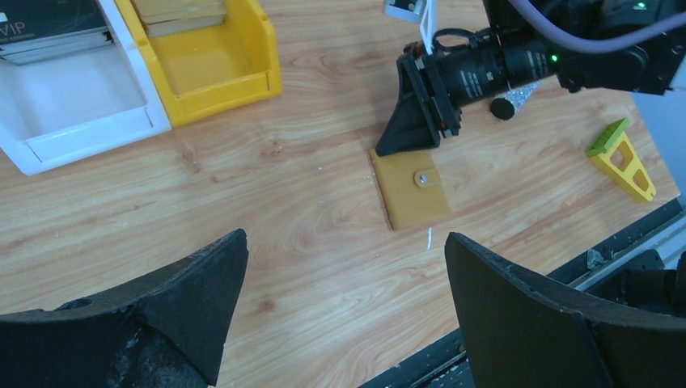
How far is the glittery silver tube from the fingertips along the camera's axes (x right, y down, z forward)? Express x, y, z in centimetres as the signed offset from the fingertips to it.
(22.8, -15.4, 34.6)
